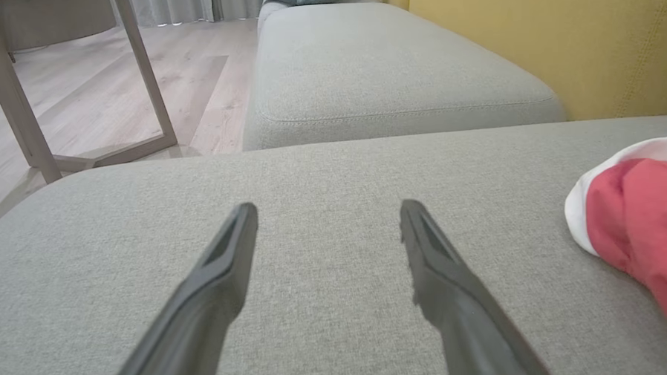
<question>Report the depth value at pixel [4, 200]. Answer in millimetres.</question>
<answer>Approximately 998 mm</answer>
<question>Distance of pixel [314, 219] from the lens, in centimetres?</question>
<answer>Approximately 29.0 cm</answer>
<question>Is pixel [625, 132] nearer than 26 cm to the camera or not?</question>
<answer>No</answer>
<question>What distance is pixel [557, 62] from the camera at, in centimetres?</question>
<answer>Approximately 69.0 cm</answer>
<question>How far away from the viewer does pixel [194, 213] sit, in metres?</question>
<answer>Approximately 0.309 m</answer>
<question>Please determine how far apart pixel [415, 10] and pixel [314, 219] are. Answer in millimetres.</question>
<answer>Approximately 1388 mm</answer>
